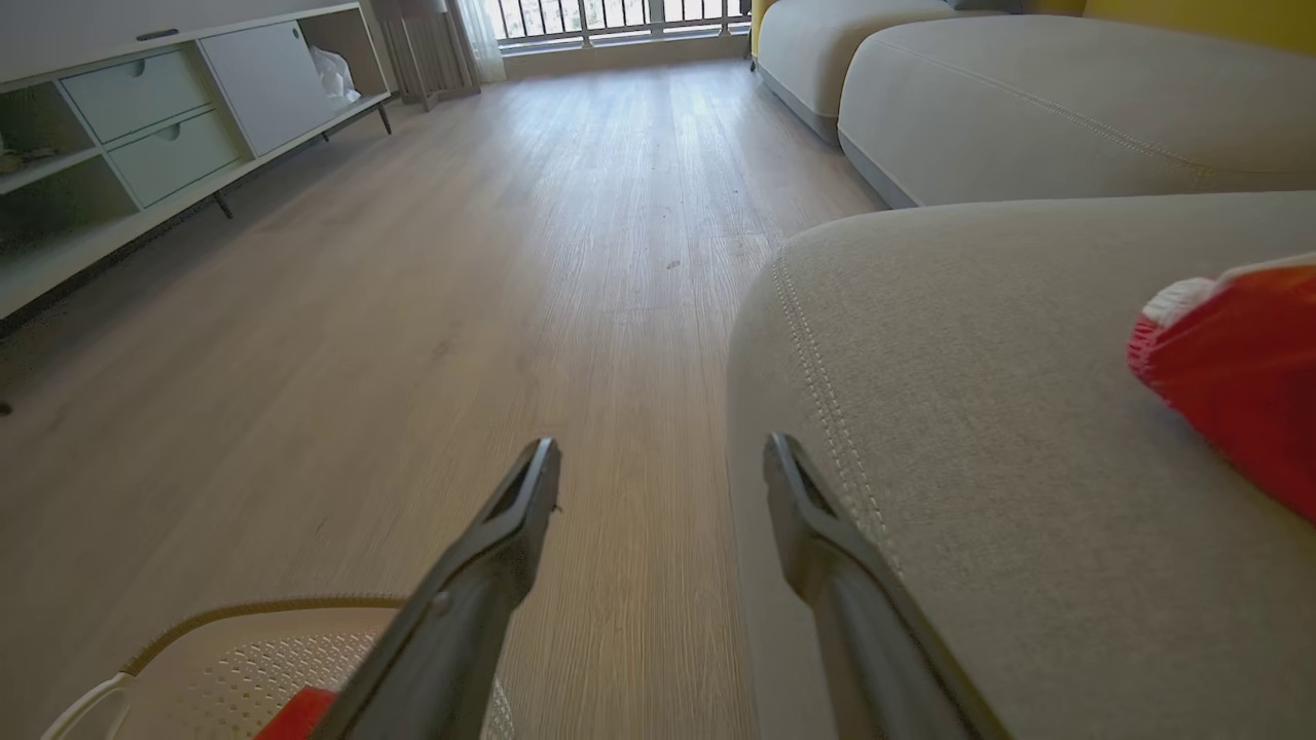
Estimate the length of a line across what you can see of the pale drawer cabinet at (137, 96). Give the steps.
Physical span ≈ 14.2 cm
Edges: (124, 64), (149, 126)
Span in the image = √((149 - 124)² + (126 - 64)²) = 67 px
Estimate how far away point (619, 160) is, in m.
1.683
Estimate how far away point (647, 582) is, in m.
0.554
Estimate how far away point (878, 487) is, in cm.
20.8
